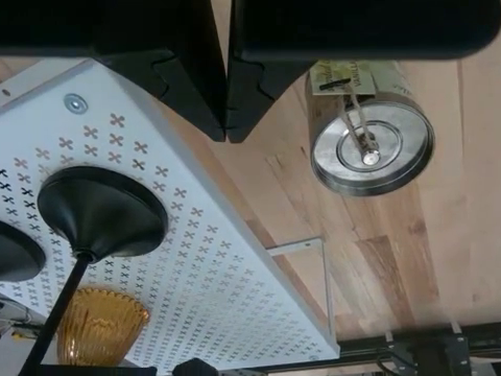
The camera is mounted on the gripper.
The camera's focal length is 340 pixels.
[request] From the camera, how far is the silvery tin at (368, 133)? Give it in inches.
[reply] Around 8 inches
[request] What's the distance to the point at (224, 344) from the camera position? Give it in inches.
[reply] Around 13 inches
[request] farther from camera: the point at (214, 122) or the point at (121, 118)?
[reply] The point at (121, 118)
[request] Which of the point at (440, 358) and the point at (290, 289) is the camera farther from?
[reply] The point at (440, 358)
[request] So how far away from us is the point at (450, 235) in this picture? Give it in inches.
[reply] Around 15 inches
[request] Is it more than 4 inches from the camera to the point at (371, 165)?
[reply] Yes
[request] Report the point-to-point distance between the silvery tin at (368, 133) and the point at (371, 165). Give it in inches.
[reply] Around 1 inch
